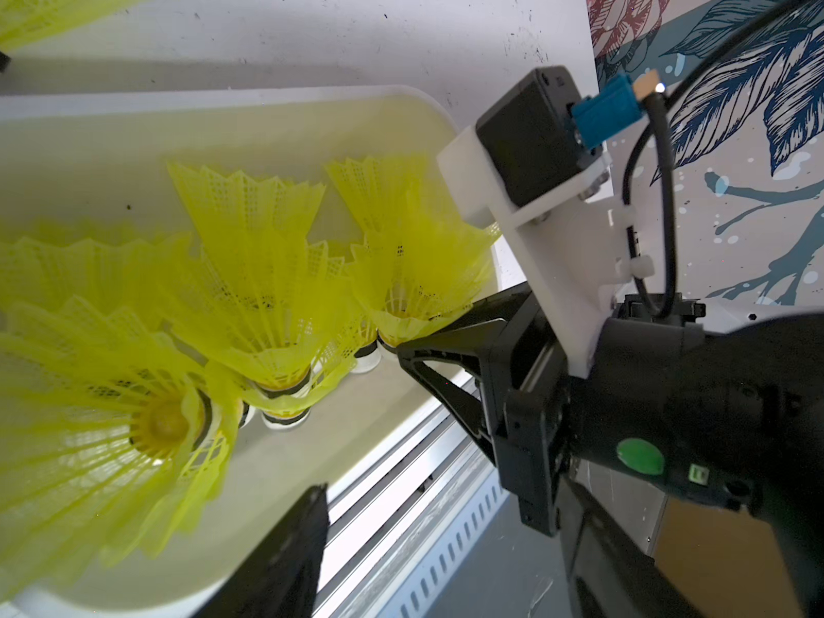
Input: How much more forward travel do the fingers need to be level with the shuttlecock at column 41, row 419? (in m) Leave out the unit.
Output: 0.022
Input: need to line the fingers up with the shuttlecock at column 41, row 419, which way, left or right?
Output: left
